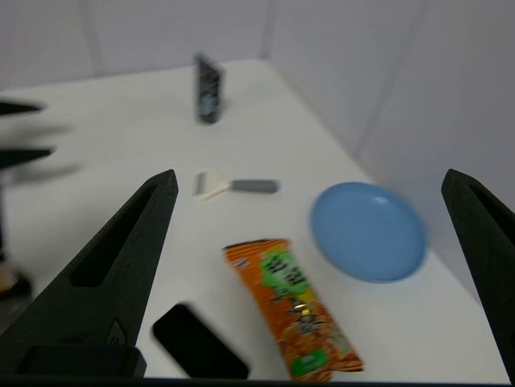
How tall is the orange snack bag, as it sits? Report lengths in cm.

5.0 cm

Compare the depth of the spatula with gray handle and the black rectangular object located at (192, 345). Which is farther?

The spatula with gray handle

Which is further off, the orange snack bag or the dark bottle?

The dark bottle

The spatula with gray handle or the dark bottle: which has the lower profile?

The spatula with gray handle

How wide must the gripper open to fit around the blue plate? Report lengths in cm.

20.0 cm

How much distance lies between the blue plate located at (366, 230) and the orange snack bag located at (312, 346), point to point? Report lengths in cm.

25.1 cm

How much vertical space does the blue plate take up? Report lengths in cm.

1.9 cm

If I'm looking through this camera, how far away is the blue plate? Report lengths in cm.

60.7 cm

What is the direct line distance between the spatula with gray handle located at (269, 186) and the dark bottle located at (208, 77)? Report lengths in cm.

22.7 cm

